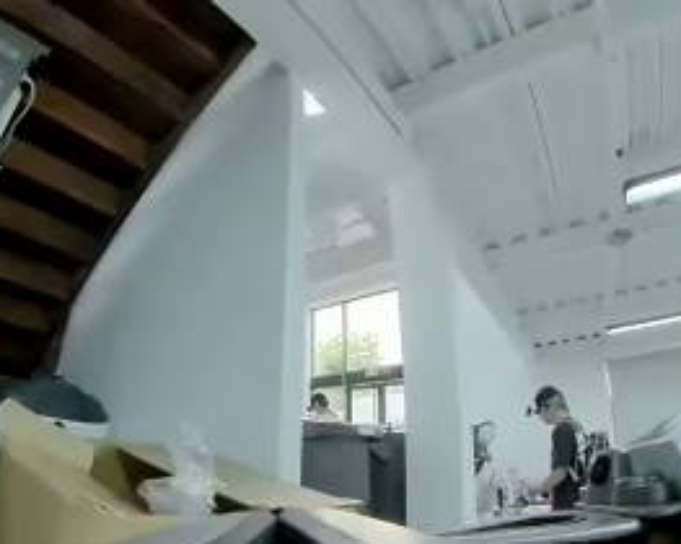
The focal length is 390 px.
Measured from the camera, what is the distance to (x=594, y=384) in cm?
538.2

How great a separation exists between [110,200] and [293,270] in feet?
3.485

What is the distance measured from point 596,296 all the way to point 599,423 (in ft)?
7.073

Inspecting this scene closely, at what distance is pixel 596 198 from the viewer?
274.8 cm

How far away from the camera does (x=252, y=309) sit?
3.792ft

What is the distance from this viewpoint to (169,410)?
118.7cm

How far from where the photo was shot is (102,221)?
165.9cm

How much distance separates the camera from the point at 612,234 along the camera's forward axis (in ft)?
8.412

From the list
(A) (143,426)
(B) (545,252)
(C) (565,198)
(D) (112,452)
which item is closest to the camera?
(D) (112,452)

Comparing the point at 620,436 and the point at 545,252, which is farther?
the point at 620,436

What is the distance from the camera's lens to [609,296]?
437.2 centimetres

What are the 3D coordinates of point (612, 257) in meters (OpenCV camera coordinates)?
(2.641, -0.192, 3.571)

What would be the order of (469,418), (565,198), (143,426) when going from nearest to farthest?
1. (143,426)
2. (469,418)
3. (565,198)

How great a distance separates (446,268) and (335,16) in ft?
3.931

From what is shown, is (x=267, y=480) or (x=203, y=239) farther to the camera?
(x=203, y=239)

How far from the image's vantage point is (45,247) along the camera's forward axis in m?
1.509

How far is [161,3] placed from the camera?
127.7 cm

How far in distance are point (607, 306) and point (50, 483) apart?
5.475 meters

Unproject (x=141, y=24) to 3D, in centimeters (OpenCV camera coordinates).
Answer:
(-71.4, -97.8, 127.0)

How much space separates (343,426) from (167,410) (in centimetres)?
61.8

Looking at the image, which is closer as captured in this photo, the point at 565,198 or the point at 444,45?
the point at 444,45

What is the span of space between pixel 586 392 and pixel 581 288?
220.8cm

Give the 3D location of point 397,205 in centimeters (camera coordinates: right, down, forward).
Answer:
(29.9, -34.6, 208.2)
